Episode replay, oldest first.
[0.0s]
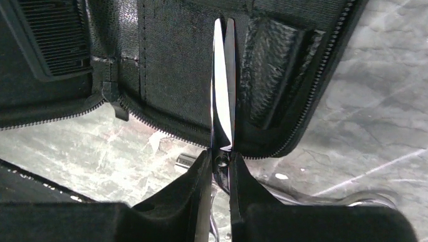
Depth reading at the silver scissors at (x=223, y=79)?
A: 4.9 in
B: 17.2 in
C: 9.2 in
A

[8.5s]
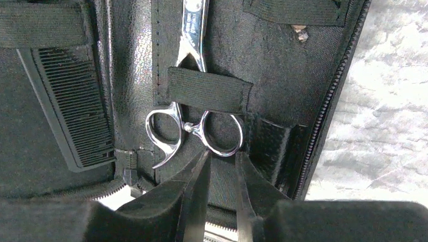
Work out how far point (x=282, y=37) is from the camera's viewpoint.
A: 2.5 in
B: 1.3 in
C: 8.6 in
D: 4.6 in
D

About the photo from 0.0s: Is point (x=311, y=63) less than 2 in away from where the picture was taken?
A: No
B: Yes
A

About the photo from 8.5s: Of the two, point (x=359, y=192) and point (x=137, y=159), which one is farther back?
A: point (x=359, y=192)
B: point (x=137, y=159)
B

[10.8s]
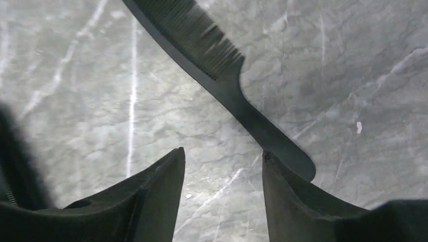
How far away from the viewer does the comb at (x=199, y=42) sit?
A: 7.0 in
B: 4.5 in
A

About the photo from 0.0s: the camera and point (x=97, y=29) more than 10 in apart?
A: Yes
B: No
B

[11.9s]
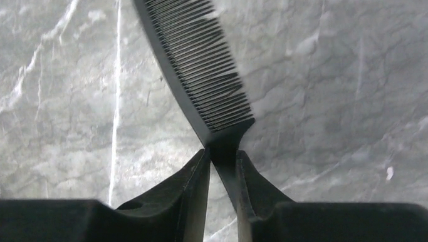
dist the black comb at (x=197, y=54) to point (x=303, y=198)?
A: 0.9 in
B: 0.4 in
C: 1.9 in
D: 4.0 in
D

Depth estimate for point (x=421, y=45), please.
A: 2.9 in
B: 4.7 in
B

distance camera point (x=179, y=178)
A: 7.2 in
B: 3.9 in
B

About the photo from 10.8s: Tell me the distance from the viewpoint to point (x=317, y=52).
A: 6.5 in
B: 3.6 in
A

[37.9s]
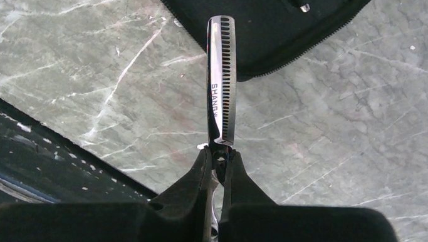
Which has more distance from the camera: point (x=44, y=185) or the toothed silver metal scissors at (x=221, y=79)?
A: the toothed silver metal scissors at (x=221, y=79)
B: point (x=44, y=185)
B

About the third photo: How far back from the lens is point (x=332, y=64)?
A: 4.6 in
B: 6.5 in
B

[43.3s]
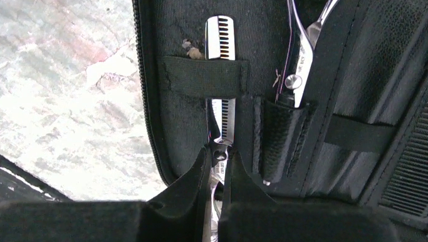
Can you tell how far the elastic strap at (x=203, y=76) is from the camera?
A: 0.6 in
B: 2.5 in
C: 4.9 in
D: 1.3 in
C

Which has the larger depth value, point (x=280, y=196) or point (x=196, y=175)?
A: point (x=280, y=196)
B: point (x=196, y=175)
A

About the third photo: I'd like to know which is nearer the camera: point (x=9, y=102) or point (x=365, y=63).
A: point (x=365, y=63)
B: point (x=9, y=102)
A

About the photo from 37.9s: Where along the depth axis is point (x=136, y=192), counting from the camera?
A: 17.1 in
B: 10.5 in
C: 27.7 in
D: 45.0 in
B

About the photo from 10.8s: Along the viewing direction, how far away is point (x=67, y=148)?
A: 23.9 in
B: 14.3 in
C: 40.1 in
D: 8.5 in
D

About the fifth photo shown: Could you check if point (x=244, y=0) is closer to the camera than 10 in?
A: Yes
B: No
A

